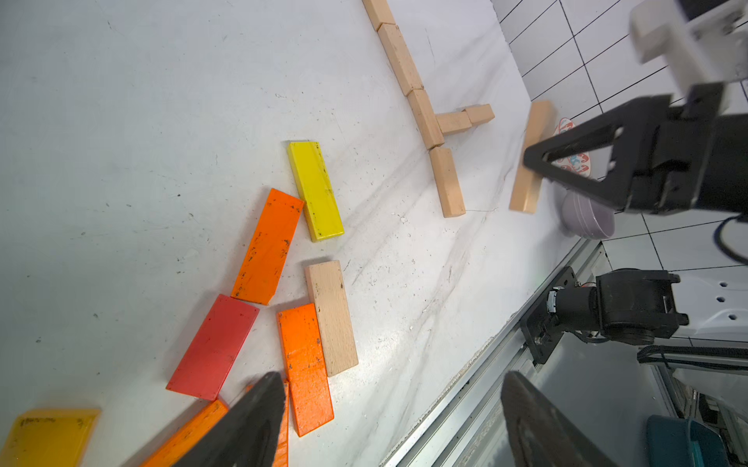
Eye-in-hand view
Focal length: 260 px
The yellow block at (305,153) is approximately 1.2in in width.
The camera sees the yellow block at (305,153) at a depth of 9.7in.
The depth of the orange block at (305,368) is 8.2in.
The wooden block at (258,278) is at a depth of 8.0in.
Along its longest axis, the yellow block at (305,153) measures 3.5in.
